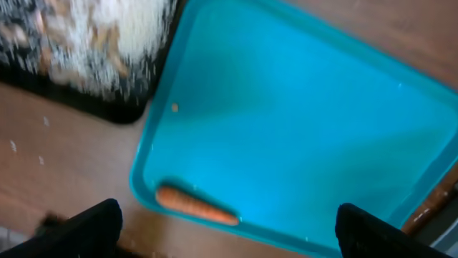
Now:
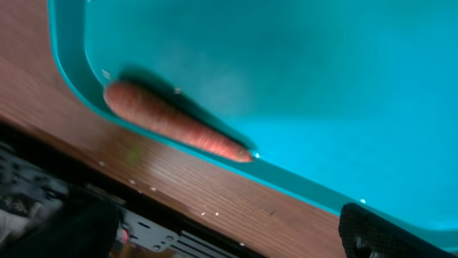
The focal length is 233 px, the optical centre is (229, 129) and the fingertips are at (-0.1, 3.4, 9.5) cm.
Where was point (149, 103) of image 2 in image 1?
[182, 196]
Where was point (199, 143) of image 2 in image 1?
[209, 216]
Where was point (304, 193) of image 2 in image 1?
[272, 239]
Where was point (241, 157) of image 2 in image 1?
[233, 221]
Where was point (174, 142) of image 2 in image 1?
[193, 218]
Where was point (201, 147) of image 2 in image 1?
[210, 218]
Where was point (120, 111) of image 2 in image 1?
[167, 203]
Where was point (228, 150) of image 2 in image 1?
[225, 218]
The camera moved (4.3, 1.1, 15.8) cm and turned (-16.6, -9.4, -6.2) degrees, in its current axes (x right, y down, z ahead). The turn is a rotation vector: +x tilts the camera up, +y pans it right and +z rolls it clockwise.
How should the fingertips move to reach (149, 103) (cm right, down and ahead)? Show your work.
Same point in image 1: (182, 196)
Lens distortion: small
Corrected for the turn = (182, 196) rotated by (16.6, 9.4, 6.2) degrees = (219, 123)
Disparity in x = 219 - 149 = 70 px
Pixels from centre = 219 - 229 = -10 px
Depth = (focal length * move right - pixels from centre * move ahead) / disparity = (233 * 4.3 - (-10) * 15.8) / 70 = (1001.9 - (-158)) / 70 = 1159.9 / 70 = 16.6 cm
Right of the camera = (x - centre x) * depth / focal length = (149 - 229) * 16.6 / 233 = -5.7 cm
Down from the camera = (y - centre y) * depth / focal length = (103 - 129) * 16.6 / 233 = -1.9 cm
From the fingertips = (right, down, depth) - fingertips = (-5.7, -1.9, 16.6) - (-0.1, 3.4, 9.5) = (-5.6, -5.3, 7.1) cm
Between the fingers? no
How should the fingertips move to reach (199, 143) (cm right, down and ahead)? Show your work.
Same point in image 1: (209, 216)
Lens distortion: small
Corrected for the turn = (209, 216) rotated by (16.6, 9.4, 6.2) degrees = (242, 144)
Disparity in x = 242 - 199 = 43 px
Pixels from centre = 242 - 229 = 13 px
Depth = (focal length * move right - pixels from centre * move ahead) / disparity = (233 * 4.3 - 13 * 15.8) / 43 = (1001.9 - 205.4) / 43 = 796.5 / 43 = 18.5 cm
Right of the camera = (x - centre x) * depth / focal length = (199 - 229) * 18.5 / 233 = -2.4 cm
Down from the camera = (y - centre y) * depth / focal length = (143 - 129) * 18.5 / 233 = 1.1 cm
From the fingertips = (right, down, depth) - fingertips = (-2.4, 1.1, 18.5) - (-0.1, 3.4, 9.5) = (-2.3, -2.3, 9.0) cm
Between the fingers? no
